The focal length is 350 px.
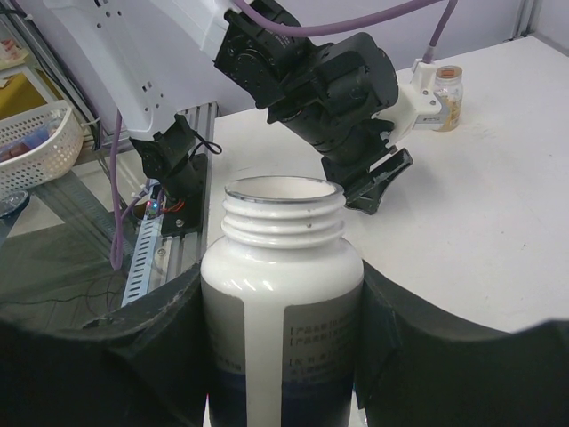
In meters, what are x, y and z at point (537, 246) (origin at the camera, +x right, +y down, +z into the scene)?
(0.301, 0.037, 0.409)

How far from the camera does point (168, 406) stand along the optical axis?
0.257ft

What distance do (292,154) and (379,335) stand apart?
0.57 metres

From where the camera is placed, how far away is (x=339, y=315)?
95 millimetres

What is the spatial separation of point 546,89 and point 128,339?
2.503 feet

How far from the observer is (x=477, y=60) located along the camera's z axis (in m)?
0.71

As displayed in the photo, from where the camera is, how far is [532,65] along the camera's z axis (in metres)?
0.65

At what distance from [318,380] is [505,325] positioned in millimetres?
350

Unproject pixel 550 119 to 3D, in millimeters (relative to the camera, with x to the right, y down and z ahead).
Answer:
(423, -154, 547)

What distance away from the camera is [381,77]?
1.010ft

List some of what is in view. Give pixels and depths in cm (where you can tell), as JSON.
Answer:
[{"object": "white basket", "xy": [36, 142]}, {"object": "uncapped white bottle", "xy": [284, 267], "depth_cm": 9.1}]

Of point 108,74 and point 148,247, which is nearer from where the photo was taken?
point 108,74

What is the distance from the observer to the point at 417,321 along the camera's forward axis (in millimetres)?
70

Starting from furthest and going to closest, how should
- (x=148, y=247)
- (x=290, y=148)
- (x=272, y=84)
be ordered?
(x=290, y=148) > (x=148, y=247) > (x=272, y=84)

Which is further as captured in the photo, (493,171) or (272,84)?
(493,171)

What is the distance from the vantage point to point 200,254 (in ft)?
1.74

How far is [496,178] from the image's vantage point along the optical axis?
49.1 cm

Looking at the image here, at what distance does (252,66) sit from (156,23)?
51.8cm
